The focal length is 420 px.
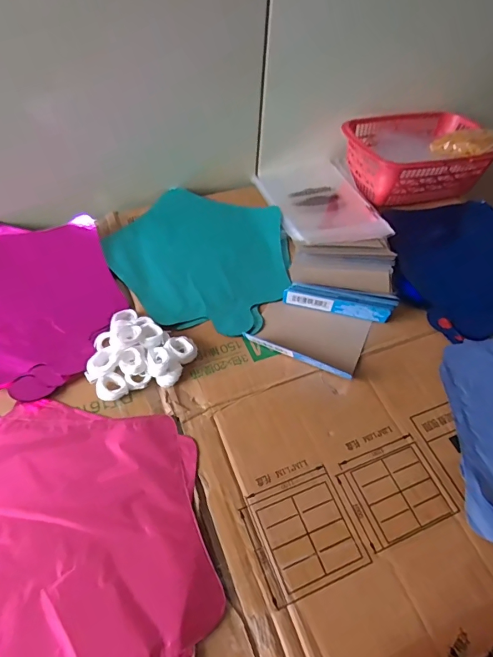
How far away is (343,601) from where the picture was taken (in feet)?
1.019

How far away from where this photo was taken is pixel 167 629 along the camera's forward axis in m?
0.291

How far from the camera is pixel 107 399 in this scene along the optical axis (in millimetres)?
389

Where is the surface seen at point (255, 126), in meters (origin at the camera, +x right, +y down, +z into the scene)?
(0.013, -0.295, 0.608)

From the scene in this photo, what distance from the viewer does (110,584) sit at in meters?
0.304

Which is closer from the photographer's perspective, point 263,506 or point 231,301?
point 263,506

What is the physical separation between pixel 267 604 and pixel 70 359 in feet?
0.923

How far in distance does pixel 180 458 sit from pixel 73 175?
0.543 m

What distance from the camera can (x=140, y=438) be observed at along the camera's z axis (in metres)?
0.369

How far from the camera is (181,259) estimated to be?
52.1 centimetres

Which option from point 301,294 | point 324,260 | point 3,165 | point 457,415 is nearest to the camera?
point 457,415

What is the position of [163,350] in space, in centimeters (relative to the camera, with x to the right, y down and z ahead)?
(-8.1, 2.1, 40.9)

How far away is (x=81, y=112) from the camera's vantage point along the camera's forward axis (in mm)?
677

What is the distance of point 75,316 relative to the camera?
1.490ft

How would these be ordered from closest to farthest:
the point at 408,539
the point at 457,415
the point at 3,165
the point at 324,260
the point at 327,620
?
the point at 327,620 → the point at 408,539 → the point at 457,415 → the point at 324,260 → the point at 3,165

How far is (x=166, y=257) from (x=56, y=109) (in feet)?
1.206

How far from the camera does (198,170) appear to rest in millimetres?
678

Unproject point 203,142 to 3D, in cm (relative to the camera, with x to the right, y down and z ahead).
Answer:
(-6.8, -29.3, 65.6)

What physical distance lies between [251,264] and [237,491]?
274mm

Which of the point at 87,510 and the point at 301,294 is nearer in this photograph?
the point at 87,510

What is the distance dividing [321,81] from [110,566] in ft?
2.076

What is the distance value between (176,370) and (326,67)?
0.475 metres

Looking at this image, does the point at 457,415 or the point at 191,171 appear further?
the point at 191,171
